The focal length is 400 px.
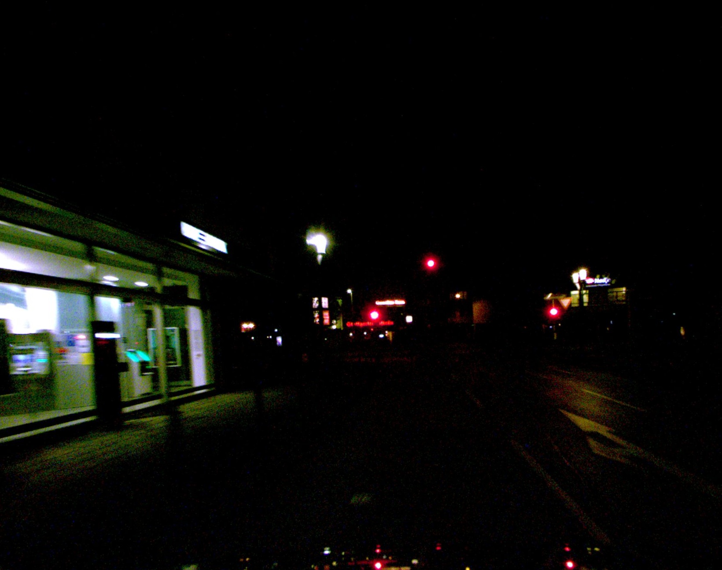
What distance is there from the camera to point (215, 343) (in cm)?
1263

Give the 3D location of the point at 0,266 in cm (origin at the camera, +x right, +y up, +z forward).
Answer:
(-681, 24, 911)

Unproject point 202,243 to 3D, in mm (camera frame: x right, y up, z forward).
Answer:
(-3203, 799, 9299)

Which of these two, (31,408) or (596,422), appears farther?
(31,408)

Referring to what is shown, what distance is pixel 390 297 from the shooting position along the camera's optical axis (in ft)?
203

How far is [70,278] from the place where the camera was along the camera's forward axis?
1088 centimetres

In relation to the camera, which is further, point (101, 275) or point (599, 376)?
point (599, 376)

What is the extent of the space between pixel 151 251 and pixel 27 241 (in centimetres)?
172

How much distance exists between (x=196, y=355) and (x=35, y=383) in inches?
135

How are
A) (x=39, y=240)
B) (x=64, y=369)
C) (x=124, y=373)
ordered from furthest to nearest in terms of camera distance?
(x=64, y=369) → (x=124, y=373) → (x=39, y=240)

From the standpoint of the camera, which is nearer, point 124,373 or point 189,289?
point 124,373

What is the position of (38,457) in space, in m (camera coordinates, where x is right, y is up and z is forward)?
(-4.82, -2.67, 6.64)

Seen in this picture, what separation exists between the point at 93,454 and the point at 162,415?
3.21 meters

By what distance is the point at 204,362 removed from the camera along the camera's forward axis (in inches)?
484

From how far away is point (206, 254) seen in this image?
938 centimetres

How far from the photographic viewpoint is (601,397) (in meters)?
8.69

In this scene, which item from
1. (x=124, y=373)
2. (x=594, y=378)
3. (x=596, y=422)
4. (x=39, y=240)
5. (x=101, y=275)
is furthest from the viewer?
(x=594, y=378)

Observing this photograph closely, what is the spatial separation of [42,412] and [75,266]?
4228 millimetres

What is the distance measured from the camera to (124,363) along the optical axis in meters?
9.25

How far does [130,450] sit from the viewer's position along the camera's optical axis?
660 cm

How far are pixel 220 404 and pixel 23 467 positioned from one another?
4940 millimetres

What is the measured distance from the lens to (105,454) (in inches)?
255

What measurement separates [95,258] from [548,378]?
1297 centimetres
